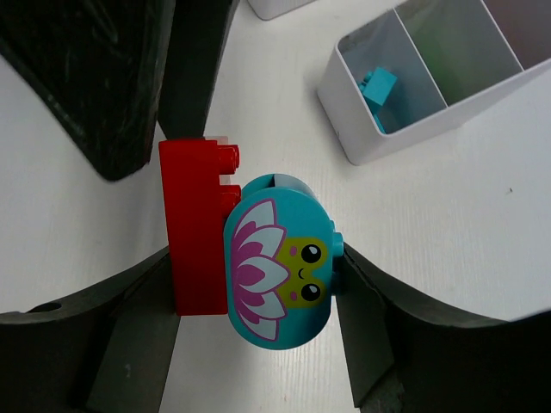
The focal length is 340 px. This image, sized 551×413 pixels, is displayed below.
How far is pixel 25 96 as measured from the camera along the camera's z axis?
0.989 feet

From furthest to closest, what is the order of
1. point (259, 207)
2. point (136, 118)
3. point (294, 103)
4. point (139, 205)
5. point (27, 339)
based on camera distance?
point (294, 103) > point (139, 205) > point (259, 207) > point (136, 118) > point (27, 339)

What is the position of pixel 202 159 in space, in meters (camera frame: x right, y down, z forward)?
(-0.024, -0.017, 0.110)

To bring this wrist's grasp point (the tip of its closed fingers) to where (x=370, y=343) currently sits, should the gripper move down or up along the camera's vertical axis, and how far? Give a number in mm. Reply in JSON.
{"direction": "down", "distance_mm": 20}

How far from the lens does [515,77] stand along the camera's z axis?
0.239 meters

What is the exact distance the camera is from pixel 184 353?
275 mm

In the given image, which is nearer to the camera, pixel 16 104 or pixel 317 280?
pixel 317 280

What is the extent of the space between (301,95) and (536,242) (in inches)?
11.04

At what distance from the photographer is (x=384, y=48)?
0.949 ft

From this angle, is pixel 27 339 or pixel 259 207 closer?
pixel 27 339

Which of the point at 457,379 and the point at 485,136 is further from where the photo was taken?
the point at 485,136

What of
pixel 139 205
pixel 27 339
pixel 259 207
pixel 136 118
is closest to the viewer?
pixel 27 339

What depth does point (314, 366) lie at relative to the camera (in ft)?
0.938

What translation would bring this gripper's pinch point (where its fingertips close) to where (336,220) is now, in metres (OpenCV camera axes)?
(0.063, -0.008, 0.166)

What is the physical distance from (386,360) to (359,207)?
252mm

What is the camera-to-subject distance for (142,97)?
86 millimetres

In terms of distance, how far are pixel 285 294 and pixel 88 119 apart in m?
0.082

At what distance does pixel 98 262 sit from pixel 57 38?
9.41 inches

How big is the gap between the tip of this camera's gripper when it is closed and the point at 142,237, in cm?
17.8

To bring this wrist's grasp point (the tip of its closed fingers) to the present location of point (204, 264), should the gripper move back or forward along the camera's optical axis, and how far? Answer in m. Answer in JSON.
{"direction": "back", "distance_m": 0.031}

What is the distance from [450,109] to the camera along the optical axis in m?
0.251

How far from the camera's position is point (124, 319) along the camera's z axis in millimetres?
85

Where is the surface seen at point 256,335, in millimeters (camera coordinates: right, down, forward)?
(-7, 46, 124)

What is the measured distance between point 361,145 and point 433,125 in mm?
61

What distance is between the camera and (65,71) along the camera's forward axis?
82mm

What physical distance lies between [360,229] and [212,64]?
0.215 m

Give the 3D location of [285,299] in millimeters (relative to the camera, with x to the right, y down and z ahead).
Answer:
(3, 32, 121)
